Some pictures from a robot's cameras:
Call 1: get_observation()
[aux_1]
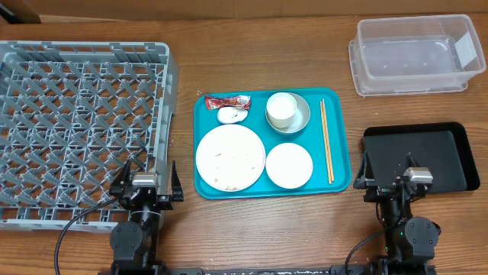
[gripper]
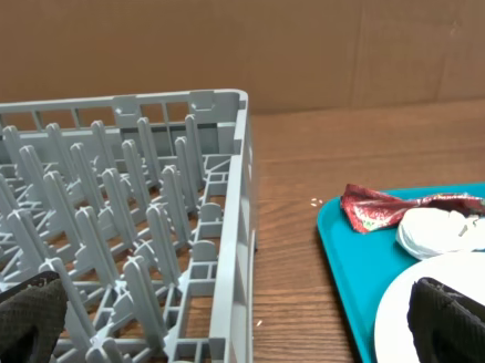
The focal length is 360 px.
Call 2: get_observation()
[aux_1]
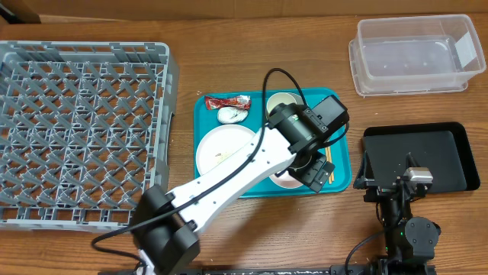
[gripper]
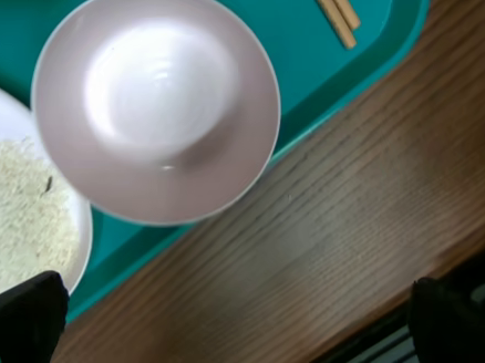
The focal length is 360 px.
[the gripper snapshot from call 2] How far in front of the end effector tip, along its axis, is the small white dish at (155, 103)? 141 mm ahead.
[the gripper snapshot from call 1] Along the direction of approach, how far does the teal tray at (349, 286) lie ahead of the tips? 148 mm more.
